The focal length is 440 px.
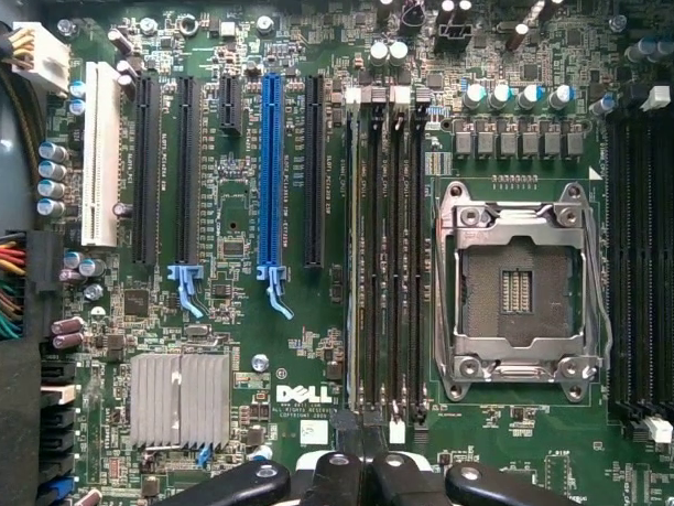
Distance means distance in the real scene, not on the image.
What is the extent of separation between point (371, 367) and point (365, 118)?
0.118m

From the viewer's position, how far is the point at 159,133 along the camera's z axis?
21.2 centimetres

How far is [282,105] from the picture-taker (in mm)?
210

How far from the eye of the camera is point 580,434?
20.2 centimetres

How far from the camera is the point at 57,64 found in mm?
207

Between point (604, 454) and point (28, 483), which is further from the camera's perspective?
point (604, 454)

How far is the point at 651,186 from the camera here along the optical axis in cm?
20.4

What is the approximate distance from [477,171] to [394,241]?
5.2cm

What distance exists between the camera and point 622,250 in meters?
0.202

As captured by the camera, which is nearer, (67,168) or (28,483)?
(28,483)

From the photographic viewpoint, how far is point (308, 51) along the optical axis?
0.214 meters

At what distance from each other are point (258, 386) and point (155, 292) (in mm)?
68

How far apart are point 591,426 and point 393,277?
117 millimetres

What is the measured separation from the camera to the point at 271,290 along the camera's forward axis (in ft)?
0.642

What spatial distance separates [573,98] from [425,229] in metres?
0.096

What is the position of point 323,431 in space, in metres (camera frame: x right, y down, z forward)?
(-0.007, 0.085, 0.205)

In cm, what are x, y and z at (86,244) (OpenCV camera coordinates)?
(-11.5, -0.4, 19.8)

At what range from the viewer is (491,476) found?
86mm

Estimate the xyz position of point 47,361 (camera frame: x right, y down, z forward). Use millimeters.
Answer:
(-140, 52, 207)

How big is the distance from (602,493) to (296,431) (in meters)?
0.147
